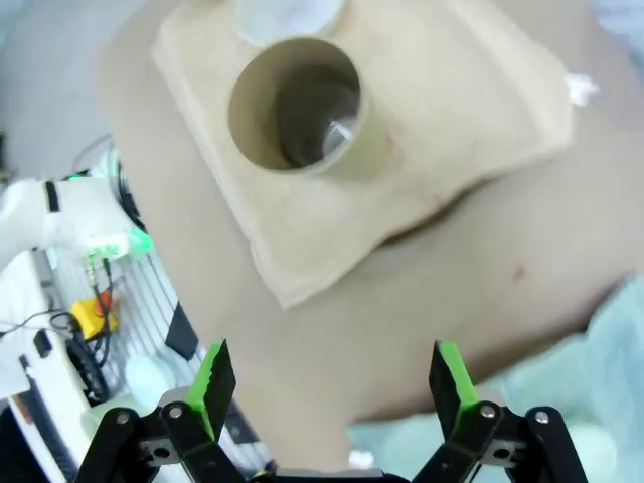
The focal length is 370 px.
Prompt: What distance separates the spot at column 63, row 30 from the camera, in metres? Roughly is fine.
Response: 1.50 metres

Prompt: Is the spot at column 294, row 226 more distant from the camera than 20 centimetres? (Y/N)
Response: Y

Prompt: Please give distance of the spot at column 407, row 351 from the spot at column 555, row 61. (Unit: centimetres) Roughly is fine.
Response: 33 centimetres

